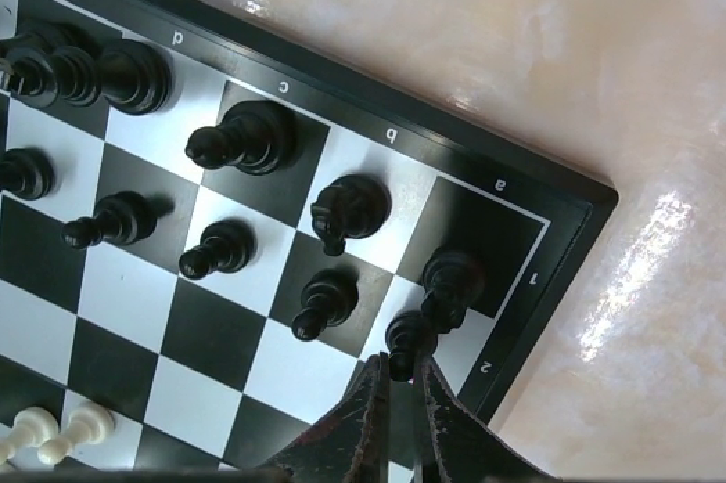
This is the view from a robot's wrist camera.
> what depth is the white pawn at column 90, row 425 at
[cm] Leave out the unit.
19.4
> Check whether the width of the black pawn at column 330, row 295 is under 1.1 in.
yes
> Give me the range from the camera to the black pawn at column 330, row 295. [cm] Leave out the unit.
15.8
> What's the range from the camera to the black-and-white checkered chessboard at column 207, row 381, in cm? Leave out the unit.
18.5
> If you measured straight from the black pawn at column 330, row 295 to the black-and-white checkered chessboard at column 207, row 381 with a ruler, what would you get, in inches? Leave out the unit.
2.4
